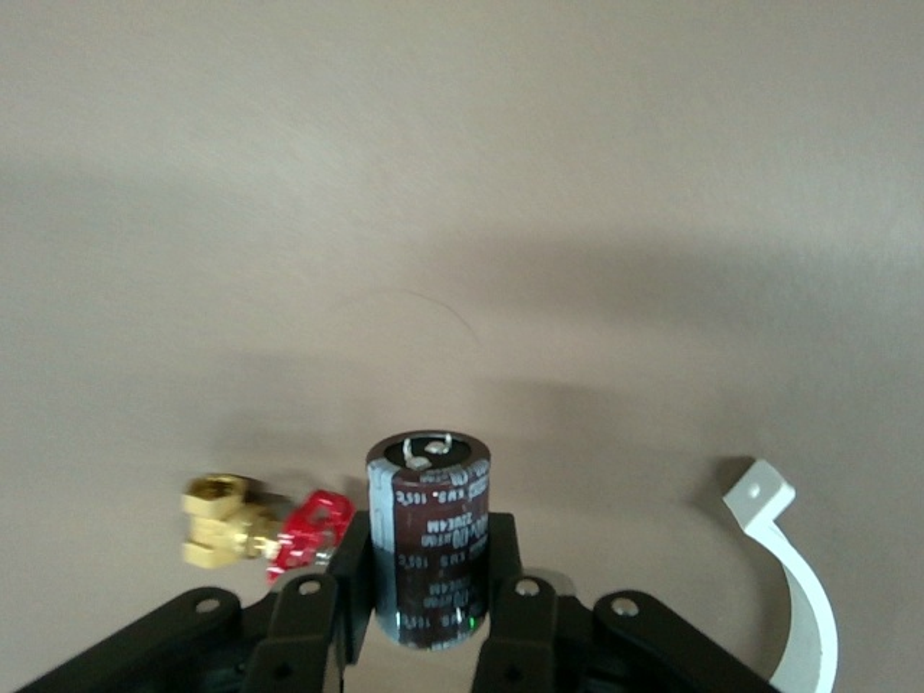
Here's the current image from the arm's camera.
depth of the dark brown cylindrical capacitor at [429, 542] (centimeters)	13
the dark brown cylindrical capacitor at [429, 542] real width (centimeters)	3
est. length of the dark brown cylindrical capacitor at [429, 542] (centimeters)	5
the red handle at [312, 530] distance from the dark brown cylindrical capacitor at [429, 542] (centimeters)	11
camera range to the red handle at [312, 530] (centimeters)	22
